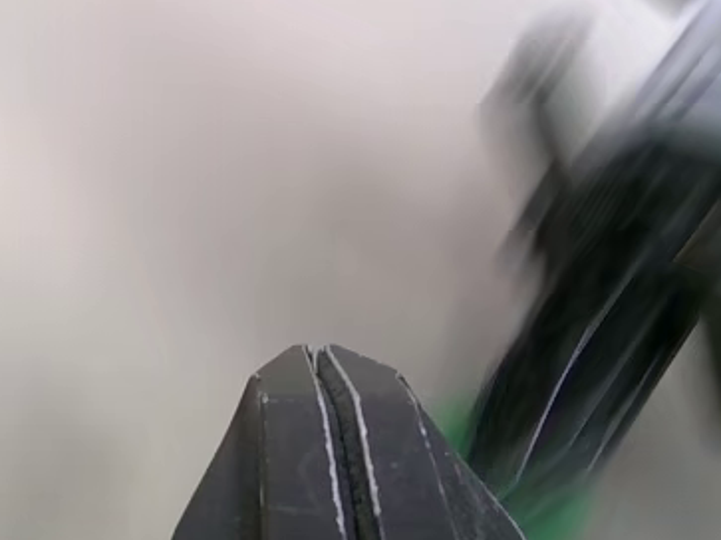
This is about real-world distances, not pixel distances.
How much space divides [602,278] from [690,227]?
0.02 m

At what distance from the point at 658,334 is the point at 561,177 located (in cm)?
5.4

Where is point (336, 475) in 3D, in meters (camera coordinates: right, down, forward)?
(-0.002, 0.018, 0.067)

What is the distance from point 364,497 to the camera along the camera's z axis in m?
0.07

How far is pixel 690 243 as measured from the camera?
15.1 cm

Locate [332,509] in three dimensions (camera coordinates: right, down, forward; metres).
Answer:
(-0.002, 0.020, 0.063)

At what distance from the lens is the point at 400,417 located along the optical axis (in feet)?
0.24

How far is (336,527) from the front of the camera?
0.06 m

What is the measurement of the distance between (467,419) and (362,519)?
0.347 feet

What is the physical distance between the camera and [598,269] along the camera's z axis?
15.6cm

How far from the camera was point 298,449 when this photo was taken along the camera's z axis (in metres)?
0.07

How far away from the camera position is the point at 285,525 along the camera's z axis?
0.06 meters

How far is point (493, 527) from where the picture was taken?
6.7cm

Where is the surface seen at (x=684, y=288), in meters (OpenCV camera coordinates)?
(0.058, 0.004, 0.150)

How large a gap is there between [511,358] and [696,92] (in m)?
0.07

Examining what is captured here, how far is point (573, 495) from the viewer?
15.7cm
